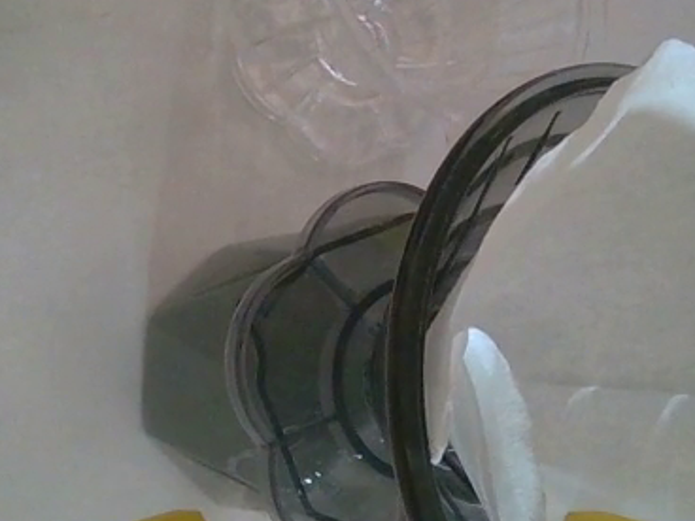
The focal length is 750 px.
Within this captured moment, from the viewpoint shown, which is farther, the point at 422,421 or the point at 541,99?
the point at 541,99

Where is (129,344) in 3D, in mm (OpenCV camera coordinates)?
(-71, 28, 246)

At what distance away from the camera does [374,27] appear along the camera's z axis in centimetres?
30.8

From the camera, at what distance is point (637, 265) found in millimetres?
149

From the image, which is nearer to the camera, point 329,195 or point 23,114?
point 23,114

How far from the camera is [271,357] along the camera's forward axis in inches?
6.53

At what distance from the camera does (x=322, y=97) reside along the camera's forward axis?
29.2 cm

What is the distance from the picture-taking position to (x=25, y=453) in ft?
0.744

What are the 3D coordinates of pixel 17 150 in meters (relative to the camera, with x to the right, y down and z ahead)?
(-0.103, -0.034, 0.236)

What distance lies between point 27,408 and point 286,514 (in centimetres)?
10.8

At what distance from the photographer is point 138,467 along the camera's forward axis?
0.796 ft

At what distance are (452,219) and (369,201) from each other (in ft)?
0.247

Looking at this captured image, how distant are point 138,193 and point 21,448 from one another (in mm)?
88

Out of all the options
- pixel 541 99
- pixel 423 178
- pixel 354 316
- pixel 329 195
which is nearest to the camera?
pixel 541 99

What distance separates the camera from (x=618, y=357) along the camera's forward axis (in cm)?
15.6

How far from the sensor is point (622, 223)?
14.4 centimetres

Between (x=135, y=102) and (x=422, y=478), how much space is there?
7.77 inches
